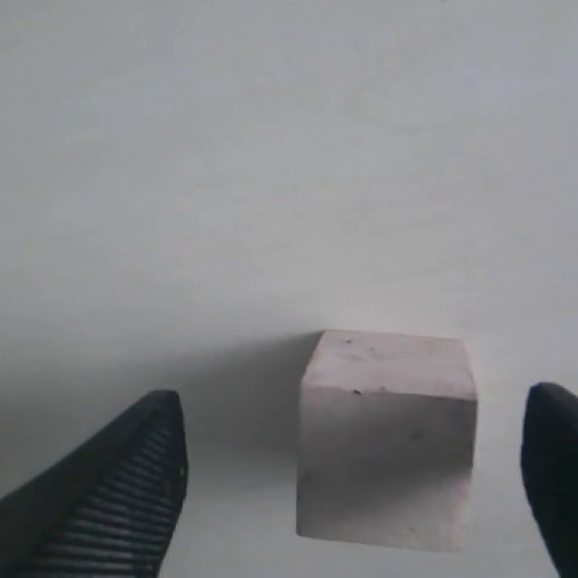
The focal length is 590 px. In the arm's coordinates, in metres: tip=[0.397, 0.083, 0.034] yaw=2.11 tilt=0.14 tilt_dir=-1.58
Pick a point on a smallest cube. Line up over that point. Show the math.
Smallest cube: at (385, 440)
Spot straight below the gripper: (360, 396)
Offset right in the picture ≈ 0.006 m
Offset up in the picture ≈ -0.009 m
Picture right, in the arm's axes = (cos(yaw), sin(yaw)) = (cos(2.11), sin(2.11)) = (-0.513, 0.858)
Picture up, in the arm's axes = (-sin(yaw), cos(yaw)) = (-0.858, -0.513)
Move = offset right * picture right + offset up * picture up = 0.006 * (-0.513, 0.858) + (-0.009) * (-0.858, -0.513) = (0.005, 0.010) m
New position = tip + move = (0.397, 0.083) + (0.005, 0.010) = (0.402, 0.093) m
Length of the move = sqrt(0.005^2 + 0.010^2) = 0.011 m
Lined up before the move (within 0.02 m)? 0.011 < 0.02, so yes
